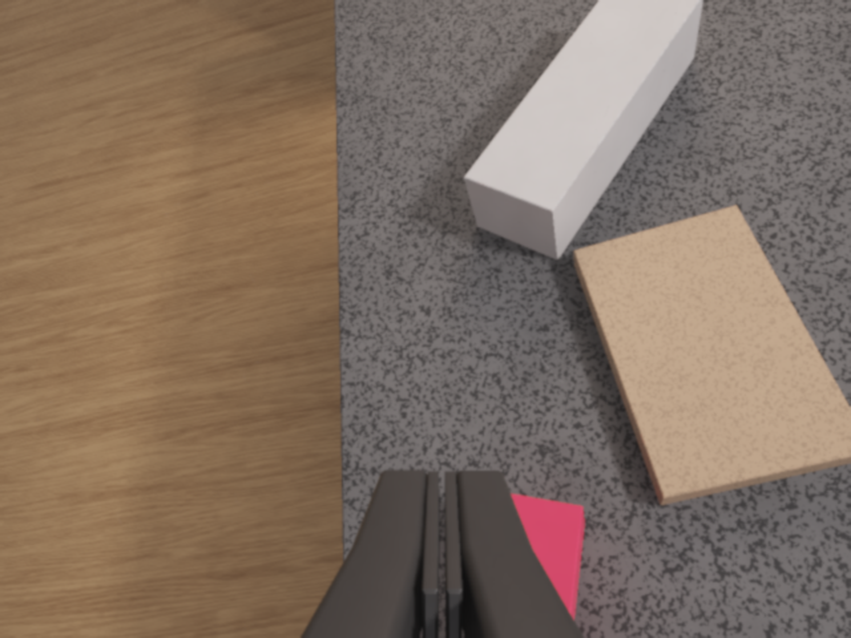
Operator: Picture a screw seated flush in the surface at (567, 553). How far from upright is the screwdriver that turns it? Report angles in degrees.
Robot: 0
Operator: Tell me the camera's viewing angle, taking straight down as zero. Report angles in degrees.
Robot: 32
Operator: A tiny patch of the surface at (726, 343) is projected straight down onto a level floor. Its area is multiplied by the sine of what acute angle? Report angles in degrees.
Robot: 90
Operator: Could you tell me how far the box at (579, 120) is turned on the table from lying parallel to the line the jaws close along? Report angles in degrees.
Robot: 55
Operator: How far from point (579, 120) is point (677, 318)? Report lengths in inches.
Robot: 7
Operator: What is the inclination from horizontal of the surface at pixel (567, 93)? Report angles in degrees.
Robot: 0
